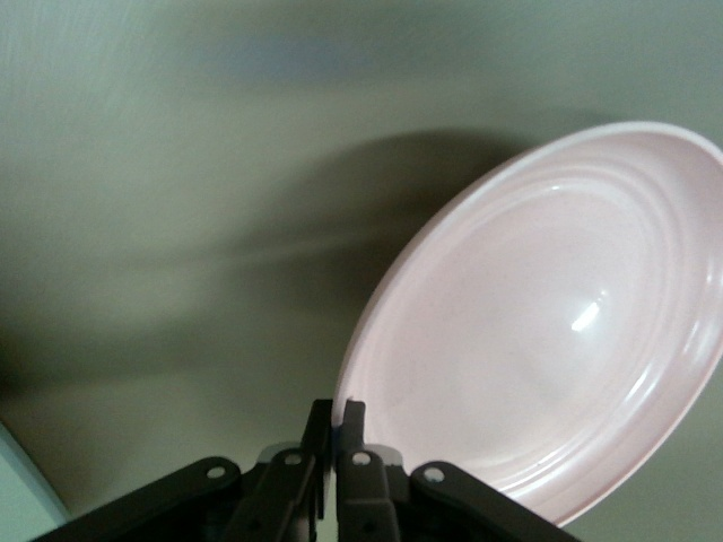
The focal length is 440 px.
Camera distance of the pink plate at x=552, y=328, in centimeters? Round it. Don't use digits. Twenty centimetres
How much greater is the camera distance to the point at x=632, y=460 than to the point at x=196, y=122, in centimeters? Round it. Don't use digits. Seven centimetres
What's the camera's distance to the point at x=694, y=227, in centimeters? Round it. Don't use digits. Nineteen centimetres
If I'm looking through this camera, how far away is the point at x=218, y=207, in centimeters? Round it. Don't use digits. Seventeen centimetres
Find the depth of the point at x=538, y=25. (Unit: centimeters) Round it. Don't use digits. Sixteen centimetres
